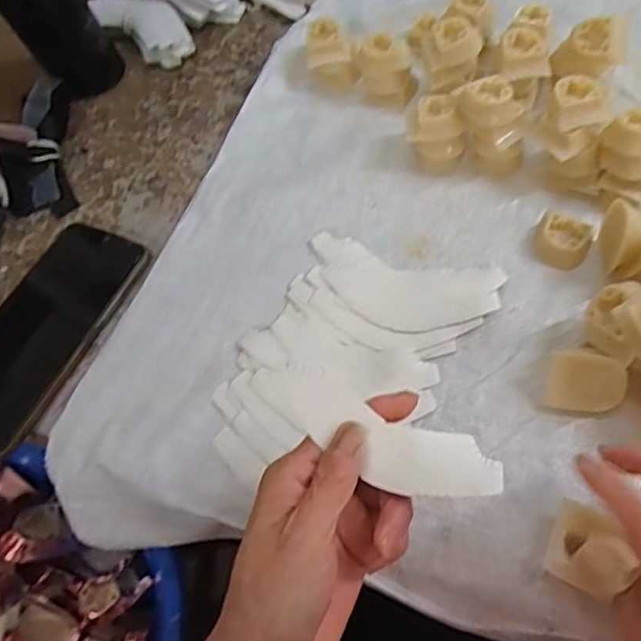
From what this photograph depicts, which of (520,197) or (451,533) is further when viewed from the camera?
(520,197)

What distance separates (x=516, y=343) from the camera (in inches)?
14.30

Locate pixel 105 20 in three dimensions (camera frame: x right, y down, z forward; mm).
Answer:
(-210, -296, 534)

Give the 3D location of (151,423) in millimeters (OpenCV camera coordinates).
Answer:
(-106, 63, 388)

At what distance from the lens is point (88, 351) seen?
0.415 m

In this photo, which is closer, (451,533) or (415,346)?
(451,533)

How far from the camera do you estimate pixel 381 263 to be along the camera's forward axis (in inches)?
15.87

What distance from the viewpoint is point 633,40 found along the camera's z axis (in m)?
0.440

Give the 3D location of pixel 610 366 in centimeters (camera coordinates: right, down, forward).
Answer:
(17.4, 2.7, 31.8)

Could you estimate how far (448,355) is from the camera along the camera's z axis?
0.370 metres

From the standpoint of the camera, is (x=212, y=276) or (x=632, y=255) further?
(x=212, y=276)

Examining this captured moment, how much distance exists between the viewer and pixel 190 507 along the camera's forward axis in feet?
1.218

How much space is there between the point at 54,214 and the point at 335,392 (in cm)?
28.7

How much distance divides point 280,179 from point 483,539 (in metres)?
0.294

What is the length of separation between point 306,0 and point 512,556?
1.665 ft

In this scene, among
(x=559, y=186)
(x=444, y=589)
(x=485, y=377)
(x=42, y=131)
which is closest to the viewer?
(x=444, y=589)

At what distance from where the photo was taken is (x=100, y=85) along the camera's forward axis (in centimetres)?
52.1

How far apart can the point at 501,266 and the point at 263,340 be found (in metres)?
0.177

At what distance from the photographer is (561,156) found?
369mm

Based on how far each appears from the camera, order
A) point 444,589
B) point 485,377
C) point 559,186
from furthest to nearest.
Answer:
point 559,186, point 485,377, point 444,589

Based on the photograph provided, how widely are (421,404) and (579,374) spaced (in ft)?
0.326

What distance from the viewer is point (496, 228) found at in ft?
1.311

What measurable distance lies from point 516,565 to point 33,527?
36.4 cm
